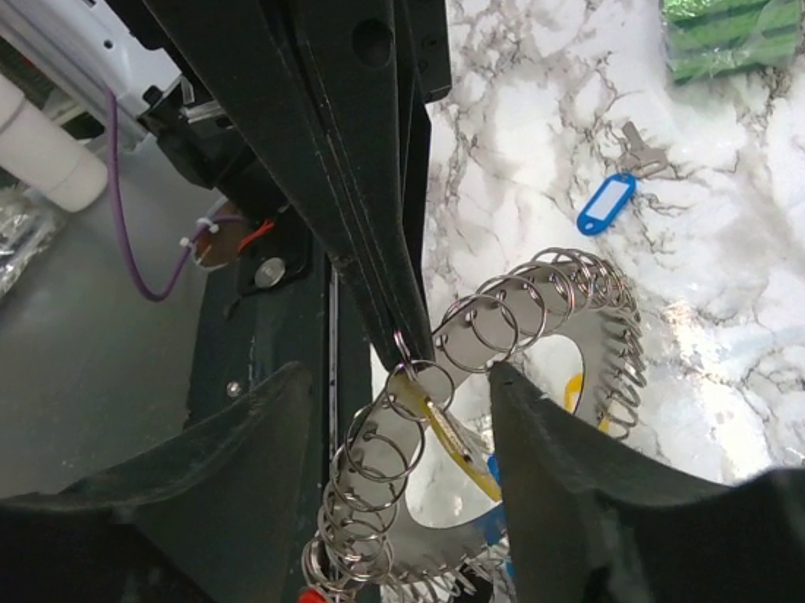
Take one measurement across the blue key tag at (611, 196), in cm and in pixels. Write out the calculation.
Real size ≈ 5.1 cm
Edges: (584, 233), (630, 173)
Size in pixels = √((630 − 584)² + (233 − 173)²) = 76 px
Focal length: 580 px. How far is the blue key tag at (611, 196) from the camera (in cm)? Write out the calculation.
Depth = focal length × real size ÷ size in pixels = 580 × 5.1 ÷ 76 = 38.9 cm
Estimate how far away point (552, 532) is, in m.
0.07
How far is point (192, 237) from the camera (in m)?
0.56
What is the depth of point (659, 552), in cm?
4.7
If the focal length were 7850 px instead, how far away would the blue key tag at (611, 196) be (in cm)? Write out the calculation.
Depth = focal length × real size ÷ size in pixels = 7850 × 5.1 ÷ 76 = 526.8 cm
